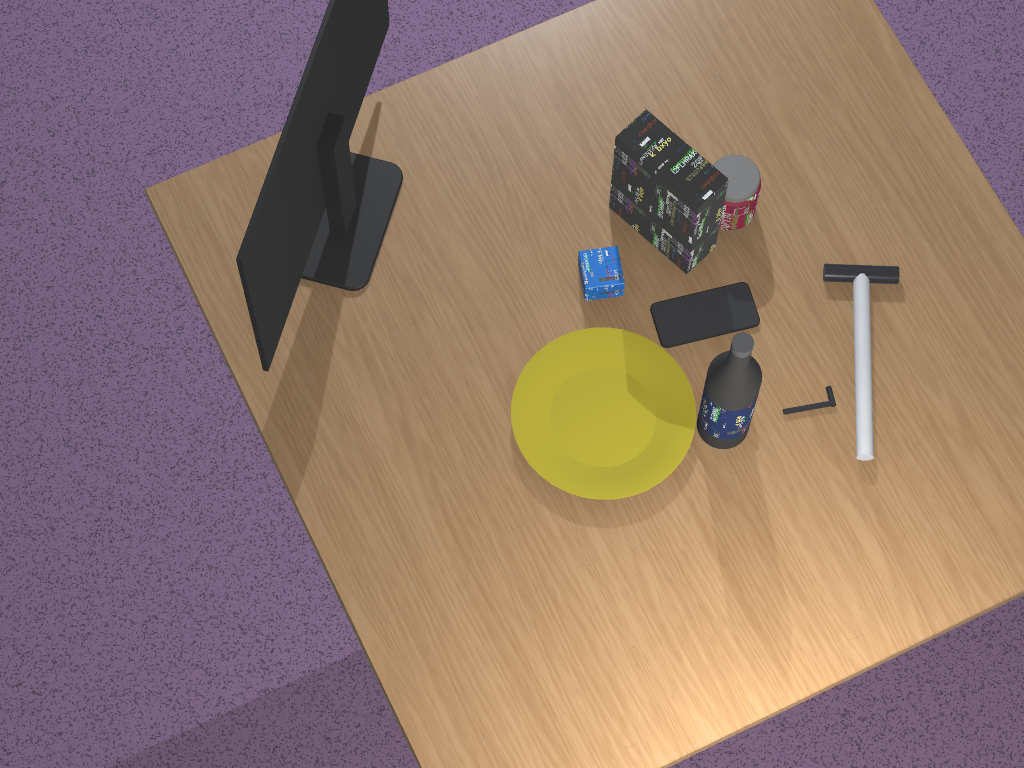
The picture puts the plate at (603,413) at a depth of 3.37 meters.
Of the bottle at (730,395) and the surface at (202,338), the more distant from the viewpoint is the surface at (202,338).
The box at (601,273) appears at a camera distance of 3.41 meters.
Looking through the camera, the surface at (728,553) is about 3.29 meters away.
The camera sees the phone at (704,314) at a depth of 3.42 meters.
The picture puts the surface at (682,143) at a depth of 3.29 meters.
